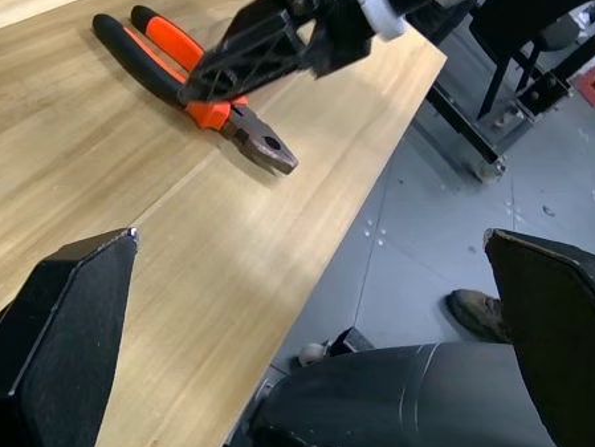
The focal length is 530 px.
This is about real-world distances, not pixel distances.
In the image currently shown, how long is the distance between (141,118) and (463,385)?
283mm

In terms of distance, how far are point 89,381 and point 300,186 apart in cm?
25.7

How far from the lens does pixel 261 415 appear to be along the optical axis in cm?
53.7

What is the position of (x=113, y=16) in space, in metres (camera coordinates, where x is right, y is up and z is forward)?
(-0.120, 0.135, 0.333)

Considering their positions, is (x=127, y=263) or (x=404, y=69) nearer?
(x=127, y=263)

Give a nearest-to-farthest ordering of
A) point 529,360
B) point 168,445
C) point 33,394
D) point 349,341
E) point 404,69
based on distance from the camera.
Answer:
1. point 33,394
2. point 529,360
3. point 168,445
4. point 404,69
5. point 349,341

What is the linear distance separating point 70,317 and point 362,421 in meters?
0.403

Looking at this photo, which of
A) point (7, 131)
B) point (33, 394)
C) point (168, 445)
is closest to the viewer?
point (33, 394)

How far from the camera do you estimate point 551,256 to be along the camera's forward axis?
0.281 feet

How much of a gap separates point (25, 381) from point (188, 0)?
37.7 cm

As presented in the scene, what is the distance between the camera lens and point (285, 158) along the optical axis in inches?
12.72

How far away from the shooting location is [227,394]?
0.229 meters

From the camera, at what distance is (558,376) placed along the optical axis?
3.26 inches

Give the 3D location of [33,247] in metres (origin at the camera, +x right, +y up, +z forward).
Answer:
(-0.114, -0.010, 0.221)

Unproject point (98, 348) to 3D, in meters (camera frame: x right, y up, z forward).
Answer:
(-0.032, -0.020, 0.082)

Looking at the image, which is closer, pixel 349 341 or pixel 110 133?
pixel 110 133

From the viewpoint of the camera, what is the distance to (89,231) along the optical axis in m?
0.238

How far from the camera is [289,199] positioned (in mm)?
316

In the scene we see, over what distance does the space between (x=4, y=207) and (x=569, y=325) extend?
0.735ft

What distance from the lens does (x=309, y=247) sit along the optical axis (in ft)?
0.993

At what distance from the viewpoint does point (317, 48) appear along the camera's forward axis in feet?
0.836

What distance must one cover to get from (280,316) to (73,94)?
0.164 metres

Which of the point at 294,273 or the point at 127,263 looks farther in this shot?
the point at 294,273
